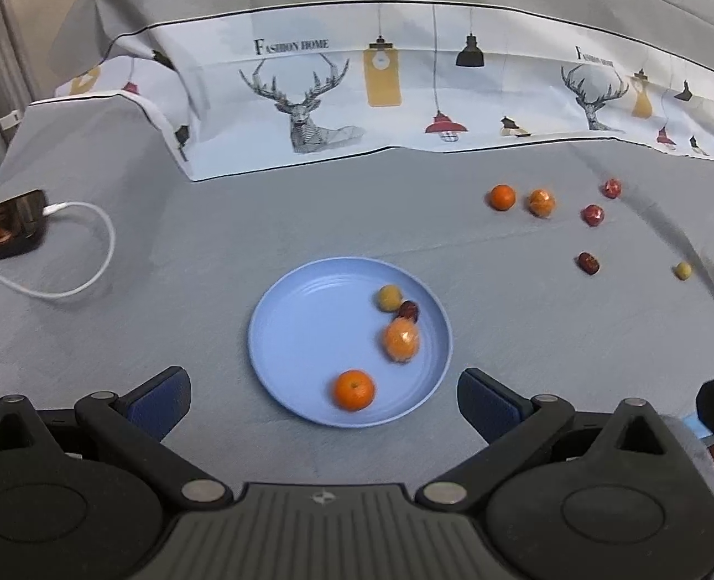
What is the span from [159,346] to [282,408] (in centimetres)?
13.5

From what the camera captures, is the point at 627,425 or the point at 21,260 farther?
the point at 21,260

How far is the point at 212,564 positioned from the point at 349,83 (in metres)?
0.73

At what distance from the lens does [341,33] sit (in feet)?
1.98

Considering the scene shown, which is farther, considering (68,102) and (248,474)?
(68,102)

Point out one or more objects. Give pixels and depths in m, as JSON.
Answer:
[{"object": "wrapped orange fruit", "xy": [400, 339], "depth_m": 0.391}, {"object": "bare mandarin", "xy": [353, 390], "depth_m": 0.352}, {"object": "small yellow-brown fruit", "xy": [389, 299], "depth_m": 0.433}, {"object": "blue plate", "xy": [305, 323], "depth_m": 0.423}]

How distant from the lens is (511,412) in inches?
4.17

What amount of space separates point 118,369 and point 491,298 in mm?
396

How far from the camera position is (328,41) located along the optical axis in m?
0.61

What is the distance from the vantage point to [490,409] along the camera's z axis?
0.12m

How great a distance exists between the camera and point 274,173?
59.8 cm

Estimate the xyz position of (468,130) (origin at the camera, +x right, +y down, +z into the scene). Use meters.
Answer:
(0.204, -0.285, 0.685)

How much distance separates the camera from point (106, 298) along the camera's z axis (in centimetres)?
33.7

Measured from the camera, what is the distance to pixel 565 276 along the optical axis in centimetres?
48.5

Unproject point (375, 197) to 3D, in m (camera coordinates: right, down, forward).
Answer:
(0.026, -0.130, 0.567)

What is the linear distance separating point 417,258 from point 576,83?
0.57 m

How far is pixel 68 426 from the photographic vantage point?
0.08m

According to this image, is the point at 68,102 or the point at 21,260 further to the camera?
the point at 68,102
